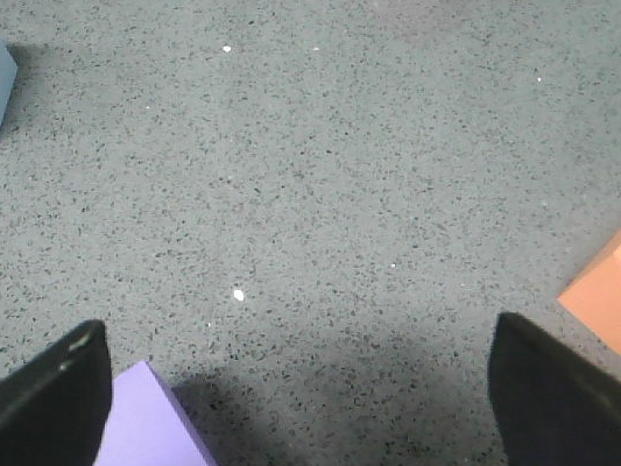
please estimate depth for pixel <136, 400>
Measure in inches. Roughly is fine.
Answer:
That's 9 inches.
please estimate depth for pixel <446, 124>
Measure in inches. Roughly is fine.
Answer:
That's 14 inches.
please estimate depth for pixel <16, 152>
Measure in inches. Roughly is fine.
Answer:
That's 13 inches.
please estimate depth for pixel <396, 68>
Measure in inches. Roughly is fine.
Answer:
That's 15 inches.
